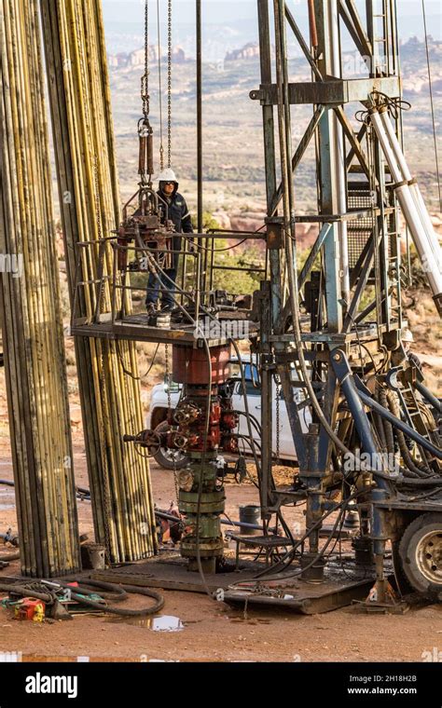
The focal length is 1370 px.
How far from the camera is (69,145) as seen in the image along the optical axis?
54.0 ft

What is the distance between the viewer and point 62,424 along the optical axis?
16094 mm

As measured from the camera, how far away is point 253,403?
24844 mm

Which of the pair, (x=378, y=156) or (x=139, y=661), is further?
(x=378, y=156)

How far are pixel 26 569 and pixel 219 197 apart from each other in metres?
61.8

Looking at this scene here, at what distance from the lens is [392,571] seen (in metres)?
15.8

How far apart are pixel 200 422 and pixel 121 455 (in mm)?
1385

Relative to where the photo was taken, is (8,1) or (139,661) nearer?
(139,661)

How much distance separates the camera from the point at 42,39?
16.9 metres

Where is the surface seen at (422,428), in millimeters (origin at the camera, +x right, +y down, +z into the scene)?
(2492, 915, 16938)

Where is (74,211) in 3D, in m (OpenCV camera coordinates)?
(-1.77, -1.73, 16.55)

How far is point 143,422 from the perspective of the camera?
17359 mm

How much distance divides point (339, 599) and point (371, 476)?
4.96ft

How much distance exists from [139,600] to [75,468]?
10.6 meters

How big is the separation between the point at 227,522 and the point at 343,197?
5212 mm

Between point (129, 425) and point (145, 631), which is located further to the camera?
point (129, 425)

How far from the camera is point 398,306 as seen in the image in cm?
1666

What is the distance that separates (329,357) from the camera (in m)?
15.4

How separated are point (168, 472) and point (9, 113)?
36.6 ft

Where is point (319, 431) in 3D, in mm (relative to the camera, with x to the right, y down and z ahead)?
(1107, 876, 15445)

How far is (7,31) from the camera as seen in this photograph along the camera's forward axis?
15.5 metres
